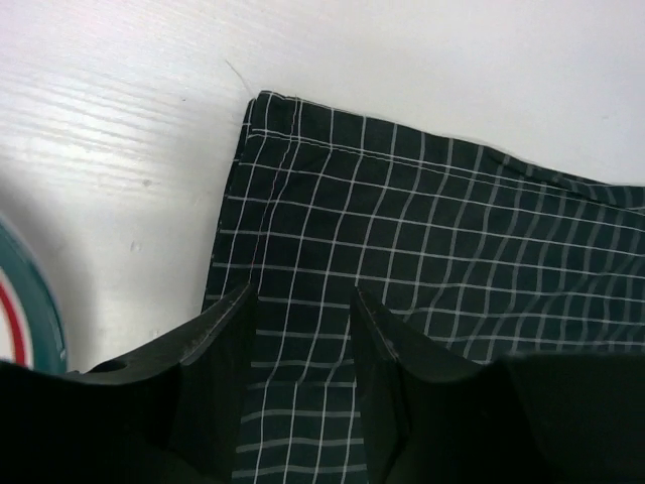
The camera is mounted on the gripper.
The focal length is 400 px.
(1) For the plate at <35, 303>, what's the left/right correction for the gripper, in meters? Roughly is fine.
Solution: Left 0.12 m.
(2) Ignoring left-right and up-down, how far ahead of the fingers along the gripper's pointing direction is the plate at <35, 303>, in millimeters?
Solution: 6 mm.
